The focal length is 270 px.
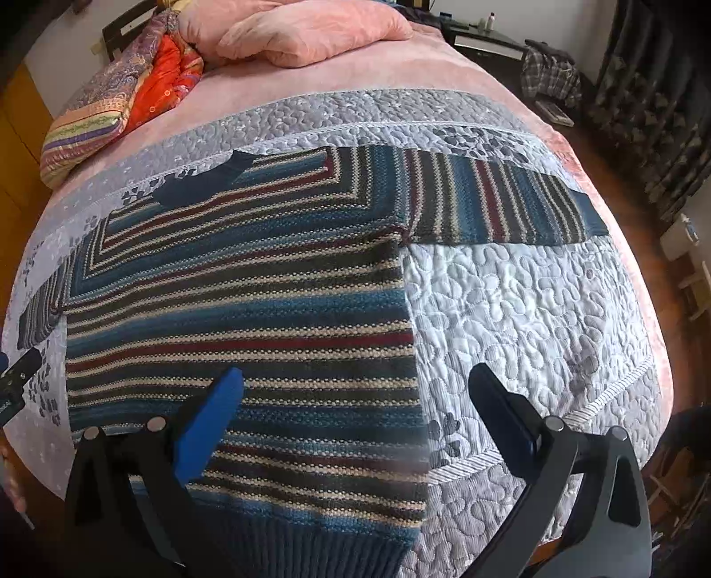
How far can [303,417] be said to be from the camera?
0.217m

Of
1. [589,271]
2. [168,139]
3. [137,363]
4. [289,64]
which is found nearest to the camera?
[137,363]

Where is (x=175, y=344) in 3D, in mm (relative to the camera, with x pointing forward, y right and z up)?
(246, -196, -55)

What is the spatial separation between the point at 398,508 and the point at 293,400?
5.32 inches

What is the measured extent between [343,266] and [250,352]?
124 mm

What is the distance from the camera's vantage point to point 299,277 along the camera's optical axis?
0.272 m

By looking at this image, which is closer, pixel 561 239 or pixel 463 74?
pixel 561 239

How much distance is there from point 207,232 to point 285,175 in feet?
0.416

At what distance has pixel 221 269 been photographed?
28.3 cm

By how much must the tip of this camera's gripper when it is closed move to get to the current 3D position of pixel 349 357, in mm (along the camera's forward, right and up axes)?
(106, -7, -20)

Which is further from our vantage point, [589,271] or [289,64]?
[289,64]

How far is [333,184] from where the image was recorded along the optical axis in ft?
1.037

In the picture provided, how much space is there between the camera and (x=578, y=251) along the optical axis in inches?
11.34

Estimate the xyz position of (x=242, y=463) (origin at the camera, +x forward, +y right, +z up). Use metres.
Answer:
(0.201, -0.104, -0.157)

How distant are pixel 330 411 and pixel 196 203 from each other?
326 millimetres

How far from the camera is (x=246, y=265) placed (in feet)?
0.925

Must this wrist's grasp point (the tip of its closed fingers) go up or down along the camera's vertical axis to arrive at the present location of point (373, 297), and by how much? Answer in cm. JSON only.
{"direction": "up", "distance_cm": 3.2}

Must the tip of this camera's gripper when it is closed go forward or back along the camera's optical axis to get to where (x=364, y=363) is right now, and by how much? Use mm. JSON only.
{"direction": "forward", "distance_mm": 103}

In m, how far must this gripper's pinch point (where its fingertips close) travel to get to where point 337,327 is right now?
0.120

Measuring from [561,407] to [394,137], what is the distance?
16.84 inches

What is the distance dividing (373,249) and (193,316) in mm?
206

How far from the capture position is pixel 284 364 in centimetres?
23.6

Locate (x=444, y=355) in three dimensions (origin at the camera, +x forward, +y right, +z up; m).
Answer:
(0.242, 0.082, -0.058)

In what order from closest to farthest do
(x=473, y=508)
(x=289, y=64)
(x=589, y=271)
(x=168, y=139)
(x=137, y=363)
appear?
(x=473, y=508) < (x=137, y=363) < (x=589, y=271) < (x=168, y=139) < (x=289, y=64)

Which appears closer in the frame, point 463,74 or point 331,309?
point 331,309

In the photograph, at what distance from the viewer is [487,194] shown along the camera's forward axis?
31.5 centimetres

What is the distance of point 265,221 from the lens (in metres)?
0.304
